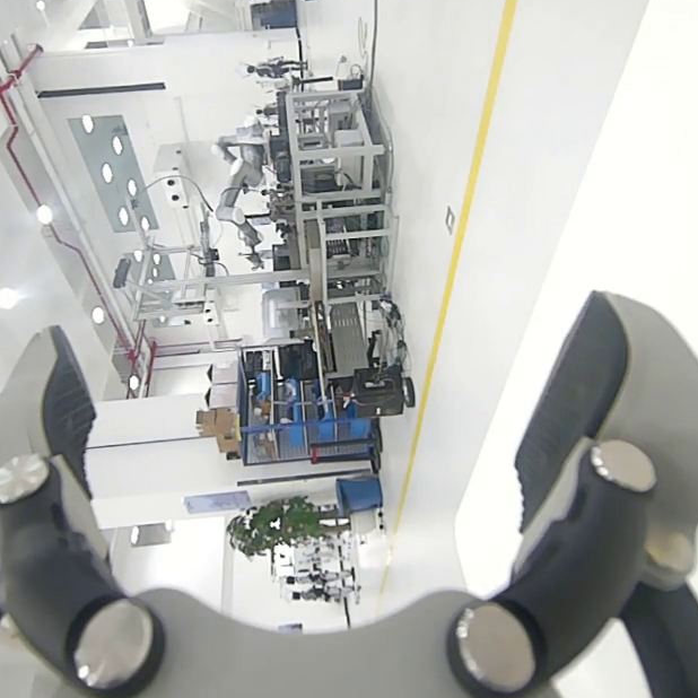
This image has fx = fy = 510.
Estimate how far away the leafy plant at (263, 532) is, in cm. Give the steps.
True size: about 111.0 cm
Edges: (233, 548), (315, 505)
Size in pixels = sqrt((315 - 233)^2 + (548 - 505)^2) = 93 px
Distance from the camera = focal length * true size / size in pixels = 510 * 111.0 / 93 = 608.7 cm
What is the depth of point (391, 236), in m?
4.507
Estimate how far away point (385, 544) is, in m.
5.712
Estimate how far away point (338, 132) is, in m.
4.187
